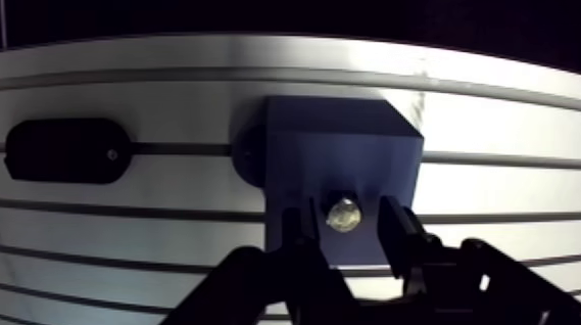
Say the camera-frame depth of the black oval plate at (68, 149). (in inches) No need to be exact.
9 inches
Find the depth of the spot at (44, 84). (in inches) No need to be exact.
9 inches
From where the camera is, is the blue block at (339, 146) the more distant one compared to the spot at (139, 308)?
No
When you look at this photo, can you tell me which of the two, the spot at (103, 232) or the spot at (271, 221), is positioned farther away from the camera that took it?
The spot at (103, 232)
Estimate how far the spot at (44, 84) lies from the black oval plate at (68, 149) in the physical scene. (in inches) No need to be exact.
2 inches
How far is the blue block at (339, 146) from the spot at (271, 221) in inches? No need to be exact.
2 inches
